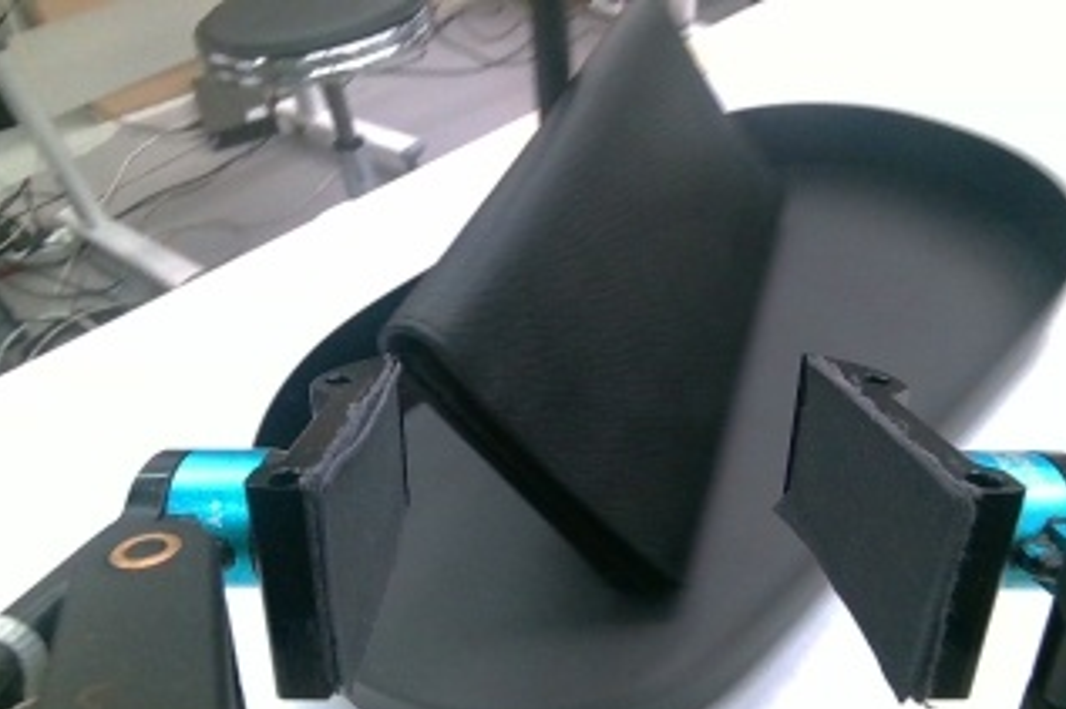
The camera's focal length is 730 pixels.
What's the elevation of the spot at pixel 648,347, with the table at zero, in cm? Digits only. 3.9
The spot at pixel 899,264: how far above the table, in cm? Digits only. 0.0
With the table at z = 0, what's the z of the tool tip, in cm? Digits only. 8.6
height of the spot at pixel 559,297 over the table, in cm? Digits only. 6.5
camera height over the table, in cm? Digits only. 17.3
